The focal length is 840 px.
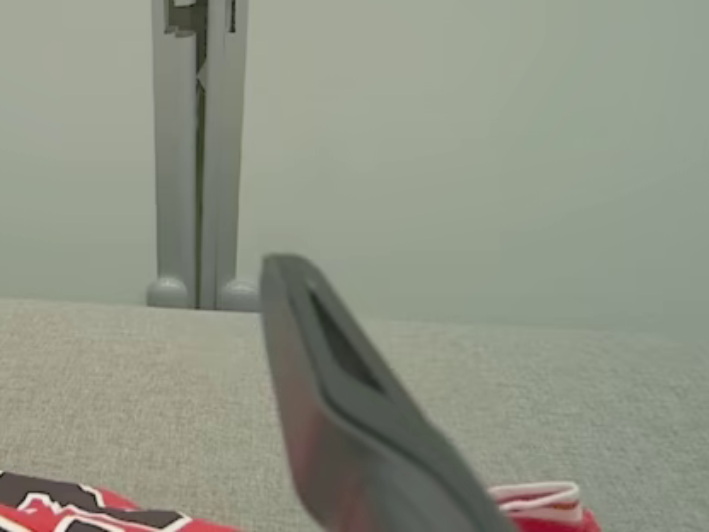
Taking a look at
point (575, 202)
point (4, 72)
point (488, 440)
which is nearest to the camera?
point (488, 440)

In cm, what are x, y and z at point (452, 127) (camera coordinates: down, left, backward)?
(-11.1, -7.4, -72.5)

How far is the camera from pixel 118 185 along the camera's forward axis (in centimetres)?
72.3

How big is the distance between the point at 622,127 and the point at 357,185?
0.649 ft

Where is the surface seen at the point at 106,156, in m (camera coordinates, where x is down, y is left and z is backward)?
(-0.095, 0.208, -0.710)

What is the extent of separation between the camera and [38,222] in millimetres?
732

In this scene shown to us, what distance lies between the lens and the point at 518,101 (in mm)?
720

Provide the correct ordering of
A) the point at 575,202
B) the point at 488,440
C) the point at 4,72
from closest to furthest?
the point at 488,440
the point at 4,72
the point at 575,202

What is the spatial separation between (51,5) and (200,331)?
0.349 metres

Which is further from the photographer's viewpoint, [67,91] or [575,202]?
[575,202]

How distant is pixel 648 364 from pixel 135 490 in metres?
0.271

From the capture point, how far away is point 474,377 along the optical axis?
444 millimetres

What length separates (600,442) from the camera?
40.5 cm

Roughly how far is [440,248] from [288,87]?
18.9 cm

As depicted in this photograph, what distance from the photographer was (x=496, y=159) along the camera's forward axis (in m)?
0.740

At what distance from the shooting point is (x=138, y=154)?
714 mm

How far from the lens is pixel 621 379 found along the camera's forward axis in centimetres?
46.1

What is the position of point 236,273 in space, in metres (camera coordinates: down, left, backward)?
(0.008, 0.103, -0.771)

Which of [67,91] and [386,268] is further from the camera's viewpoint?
[386,268]

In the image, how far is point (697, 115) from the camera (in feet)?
2.411

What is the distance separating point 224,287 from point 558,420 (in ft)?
1.369

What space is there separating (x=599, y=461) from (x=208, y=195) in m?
0.429
